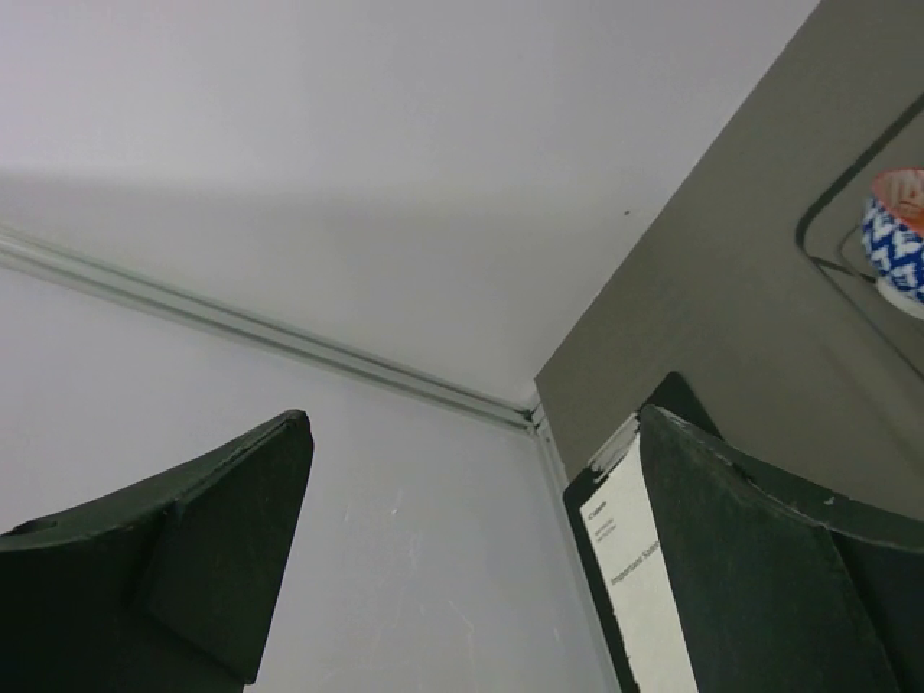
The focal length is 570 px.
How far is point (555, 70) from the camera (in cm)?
59.8
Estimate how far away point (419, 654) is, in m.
0.519
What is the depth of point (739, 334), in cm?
53.3
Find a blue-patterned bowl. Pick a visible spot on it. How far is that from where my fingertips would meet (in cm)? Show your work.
Where the fingertips would meet: at (473, 420), depth: about 14.9 cm
Blue-patterned bowl: at (892, 220), depth: about 30.2 cm
Ahead = object depth - fingertip depth = 30.2 - 14.9 = 15.3 cm
Right of the fingertips: about 22.9 cm
Down from the fingertips: about -8.8 cm
Distance = sqrt(ahead^2 + right^2 + down^2) = sqrt(15.3^2 + 22.9^2 + (-8.8)^2) = 28.9 cm
